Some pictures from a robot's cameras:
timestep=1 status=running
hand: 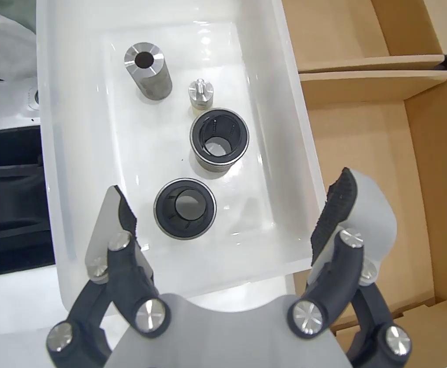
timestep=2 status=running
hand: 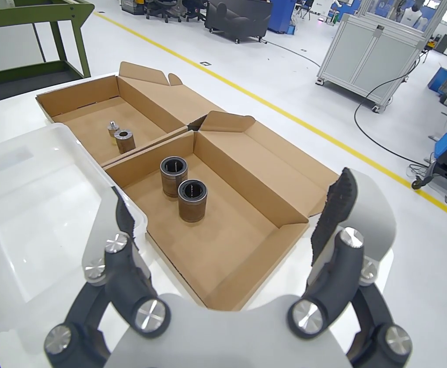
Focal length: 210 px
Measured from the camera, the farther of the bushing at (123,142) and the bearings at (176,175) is the bushing.
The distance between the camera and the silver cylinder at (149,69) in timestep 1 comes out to 19.9 cm.
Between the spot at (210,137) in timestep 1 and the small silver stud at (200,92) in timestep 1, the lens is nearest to the small silver stud at (200,92) in timestep 1.
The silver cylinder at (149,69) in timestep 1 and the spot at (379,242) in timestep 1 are 22.5 cm apart.
